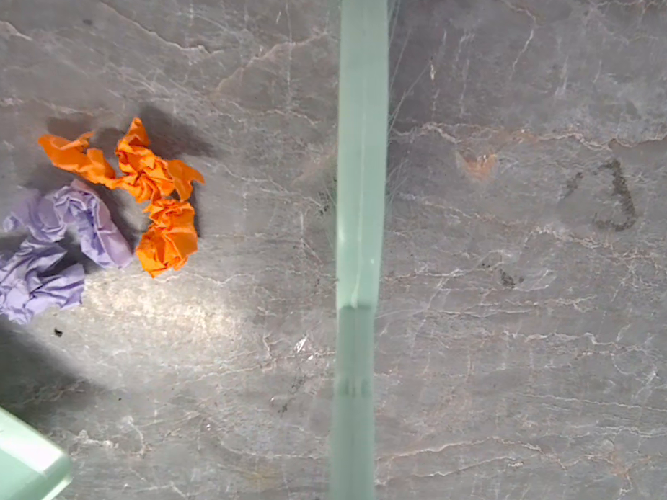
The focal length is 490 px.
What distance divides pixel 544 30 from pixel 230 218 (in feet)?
0.530

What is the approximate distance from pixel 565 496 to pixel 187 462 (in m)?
0.266

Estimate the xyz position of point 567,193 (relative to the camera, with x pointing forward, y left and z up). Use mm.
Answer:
(247, -120, 27)

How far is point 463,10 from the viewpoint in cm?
20.7

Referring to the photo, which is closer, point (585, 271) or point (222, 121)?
point (222, 121)

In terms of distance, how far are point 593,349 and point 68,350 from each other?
29.5 centimetres

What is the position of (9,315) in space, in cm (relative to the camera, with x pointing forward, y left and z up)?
(23.0, 15.1, -2.9)

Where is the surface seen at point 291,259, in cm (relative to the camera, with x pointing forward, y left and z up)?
(24.1, 2.0, -0.5)

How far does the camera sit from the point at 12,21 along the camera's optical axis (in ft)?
0.618

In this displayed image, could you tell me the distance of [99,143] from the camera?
0.209 metres

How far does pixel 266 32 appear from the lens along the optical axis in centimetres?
20.1

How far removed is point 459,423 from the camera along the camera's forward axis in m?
0.300

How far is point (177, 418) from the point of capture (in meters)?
0.270

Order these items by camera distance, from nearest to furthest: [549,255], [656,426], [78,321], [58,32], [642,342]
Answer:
[58,32] < [78,321] < [549,255] < [642,342] < [656,426]

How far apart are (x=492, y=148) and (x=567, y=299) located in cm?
10.1

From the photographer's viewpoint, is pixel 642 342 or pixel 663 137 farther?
pixel 642 342

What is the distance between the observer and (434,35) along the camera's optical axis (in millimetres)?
210

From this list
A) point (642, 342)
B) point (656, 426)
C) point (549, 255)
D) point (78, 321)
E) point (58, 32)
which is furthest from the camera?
point (656, 426)

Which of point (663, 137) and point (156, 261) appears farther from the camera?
point (663, 137)

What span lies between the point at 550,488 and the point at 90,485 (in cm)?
30.2

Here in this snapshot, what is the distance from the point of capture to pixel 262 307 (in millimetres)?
250

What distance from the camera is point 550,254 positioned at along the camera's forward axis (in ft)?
0.855

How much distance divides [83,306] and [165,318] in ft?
0.124
